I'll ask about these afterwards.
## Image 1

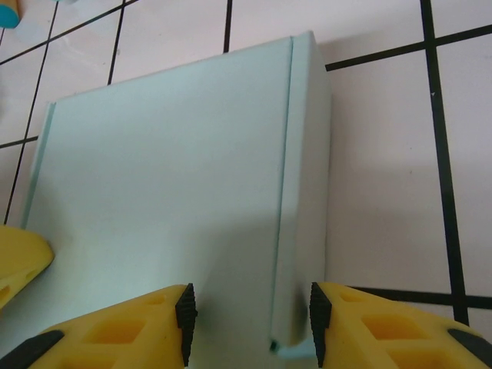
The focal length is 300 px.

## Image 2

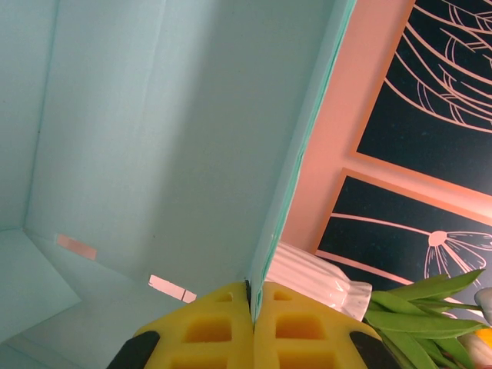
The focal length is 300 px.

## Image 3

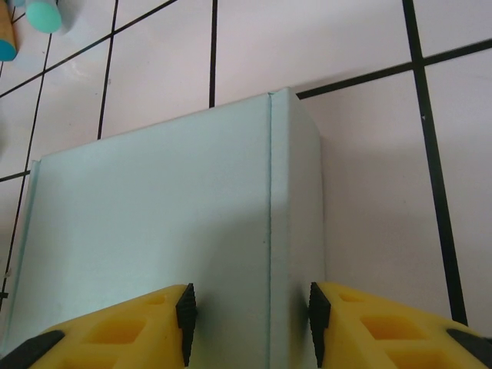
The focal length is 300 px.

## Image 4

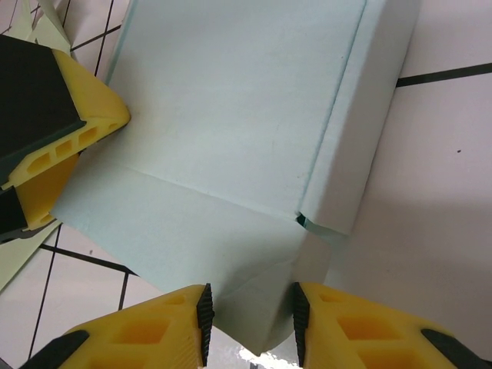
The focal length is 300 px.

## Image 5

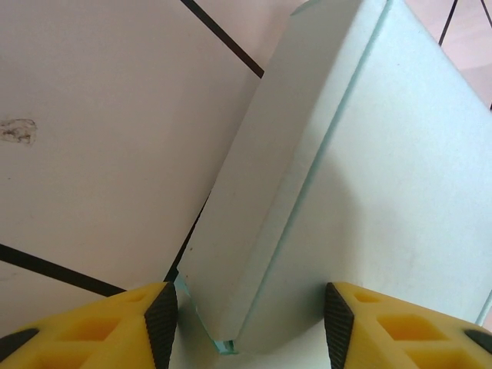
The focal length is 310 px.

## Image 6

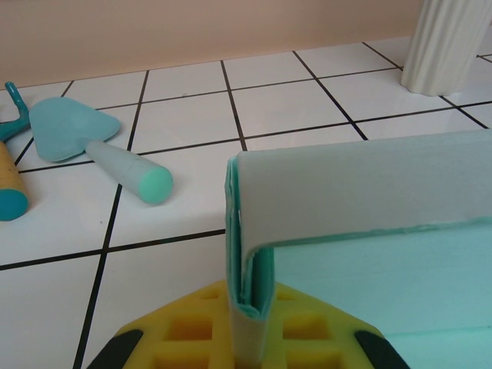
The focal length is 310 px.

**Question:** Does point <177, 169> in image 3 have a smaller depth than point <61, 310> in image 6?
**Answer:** Yes

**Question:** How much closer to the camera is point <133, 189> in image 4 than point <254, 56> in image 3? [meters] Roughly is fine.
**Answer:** 0.02 m

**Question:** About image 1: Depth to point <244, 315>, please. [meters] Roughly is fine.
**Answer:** About 0.09 m

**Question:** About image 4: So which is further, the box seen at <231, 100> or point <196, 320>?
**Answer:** The box seen at <231, 100>

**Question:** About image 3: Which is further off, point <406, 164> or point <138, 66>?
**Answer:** Point <138, 66>

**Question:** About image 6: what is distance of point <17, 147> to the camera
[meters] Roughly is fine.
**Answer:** About 0.28 m

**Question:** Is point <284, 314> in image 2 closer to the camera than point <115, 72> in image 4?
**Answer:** Yes

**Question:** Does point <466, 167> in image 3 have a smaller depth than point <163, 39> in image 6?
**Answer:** Yes

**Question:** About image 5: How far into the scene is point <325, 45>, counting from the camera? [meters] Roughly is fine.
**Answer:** About 0.09 m

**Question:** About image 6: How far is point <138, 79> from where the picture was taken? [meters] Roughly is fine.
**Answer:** About 0.39 m

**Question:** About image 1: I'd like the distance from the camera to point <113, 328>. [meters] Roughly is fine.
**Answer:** About 0.07 m

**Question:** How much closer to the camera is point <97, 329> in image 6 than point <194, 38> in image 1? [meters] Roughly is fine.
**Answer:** 0.04 m

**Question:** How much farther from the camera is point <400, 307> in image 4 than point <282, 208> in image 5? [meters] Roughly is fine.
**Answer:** 0.02 m

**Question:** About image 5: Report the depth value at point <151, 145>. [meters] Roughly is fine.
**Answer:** About 0.10 m

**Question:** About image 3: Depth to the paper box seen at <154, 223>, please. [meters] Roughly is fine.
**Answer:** About 0.11 m

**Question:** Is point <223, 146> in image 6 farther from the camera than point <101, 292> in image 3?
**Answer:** Yes

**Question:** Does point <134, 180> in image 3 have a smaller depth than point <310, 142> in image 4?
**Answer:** No

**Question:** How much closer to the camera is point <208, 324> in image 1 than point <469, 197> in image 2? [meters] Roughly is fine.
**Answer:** 0.37 m

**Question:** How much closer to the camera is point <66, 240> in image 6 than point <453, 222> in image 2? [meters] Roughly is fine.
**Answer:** 0.28 m

